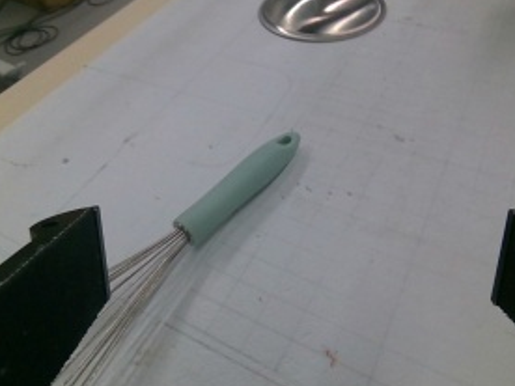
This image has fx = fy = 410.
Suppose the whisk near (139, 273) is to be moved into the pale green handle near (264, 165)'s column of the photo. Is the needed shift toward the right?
yes
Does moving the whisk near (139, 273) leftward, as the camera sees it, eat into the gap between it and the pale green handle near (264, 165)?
no
